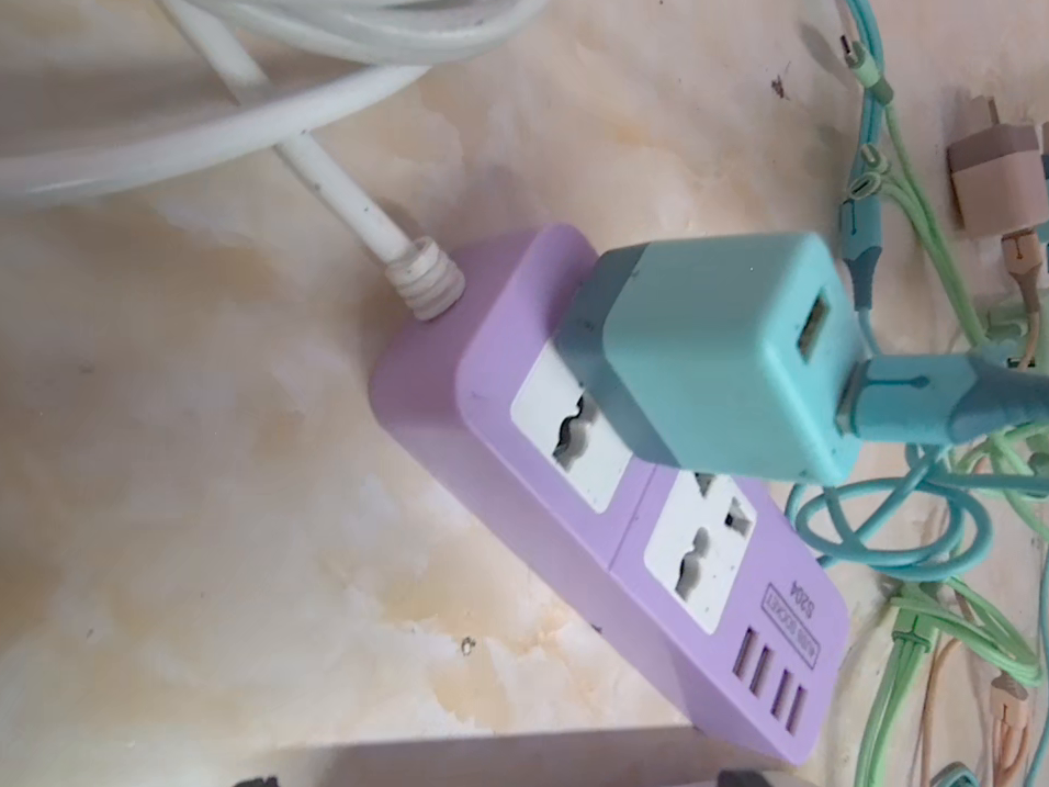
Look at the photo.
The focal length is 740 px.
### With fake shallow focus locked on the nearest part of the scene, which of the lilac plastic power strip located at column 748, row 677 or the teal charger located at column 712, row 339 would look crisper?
the teal charger

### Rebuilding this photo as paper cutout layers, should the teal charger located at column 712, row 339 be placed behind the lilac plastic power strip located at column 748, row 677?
no

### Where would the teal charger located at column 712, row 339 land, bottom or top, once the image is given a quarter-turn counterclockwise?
top

